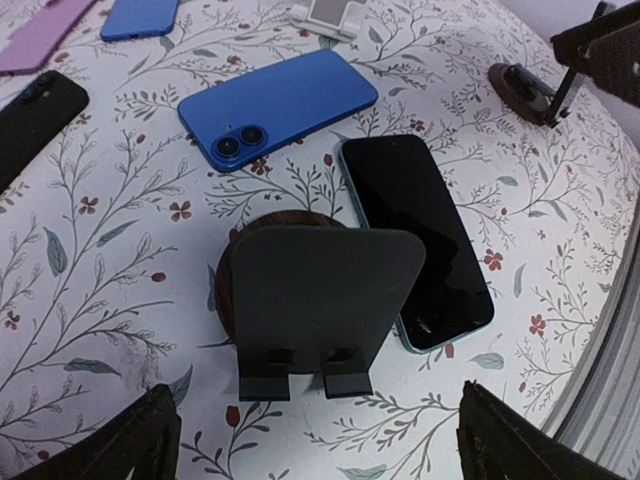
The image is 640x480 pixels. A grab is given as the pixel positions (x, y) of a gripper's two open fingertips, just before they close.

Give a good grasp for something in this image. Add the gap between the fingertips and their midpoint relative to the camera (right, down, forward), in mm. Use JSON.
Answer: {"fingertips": [[251, 67], [320, 141]], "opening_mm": 90, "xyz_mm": [-25, -99, 239]}

